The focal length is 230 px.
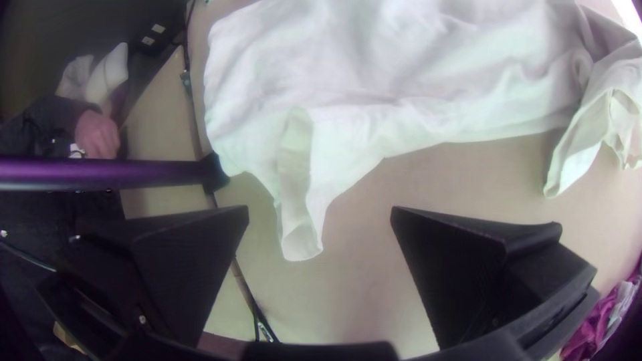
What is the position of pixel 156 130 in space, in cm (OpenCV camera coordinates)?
(-30.0, -4.1, 33.6)

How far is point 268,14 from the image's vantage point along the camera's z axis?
0.204m

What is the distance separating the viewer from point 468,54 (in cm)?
14.4

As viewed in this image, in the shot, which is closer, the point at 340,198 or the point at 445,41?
the point at 445,41

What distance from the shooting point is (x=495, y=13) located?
141mm

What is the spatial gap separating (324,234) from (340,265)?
3.5cm

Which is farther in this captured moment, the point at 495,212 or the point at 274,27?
the point at 274,27

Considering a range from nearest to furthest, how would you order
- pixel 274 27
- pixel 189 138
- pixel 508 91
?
pixel 508 91 → pixel 274 27 → pixel 189 138

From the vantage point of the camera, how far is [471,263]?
0.050m

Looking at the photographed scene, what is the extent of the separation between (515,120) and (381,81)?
125mm

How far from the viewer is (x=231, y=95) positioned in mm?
172

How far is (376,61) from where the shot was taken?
171mm

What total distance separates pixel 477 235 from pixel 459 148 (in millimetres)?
146

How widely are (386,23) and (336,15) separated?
0.045 metres

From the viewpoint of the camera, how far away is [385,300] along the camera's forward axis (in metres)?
0.187

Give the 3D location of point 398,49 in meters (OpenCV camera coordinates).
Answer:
(0.062, -0.084, 0.165)

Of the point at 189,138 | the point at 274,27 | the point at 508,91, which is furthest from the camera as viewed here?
the point at 189,138

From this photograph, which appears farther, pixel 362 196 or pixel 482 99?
pixel 362 196

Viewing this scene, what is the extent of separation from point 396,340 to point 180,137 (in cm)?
39.4

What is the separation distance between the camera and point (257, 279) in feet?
0.793

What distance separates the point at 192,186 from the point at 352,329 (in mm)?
279

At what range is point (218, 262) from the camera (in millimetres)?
76

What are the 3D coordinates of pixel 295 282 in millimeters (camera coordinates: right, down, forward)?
(-29, 142, 223)
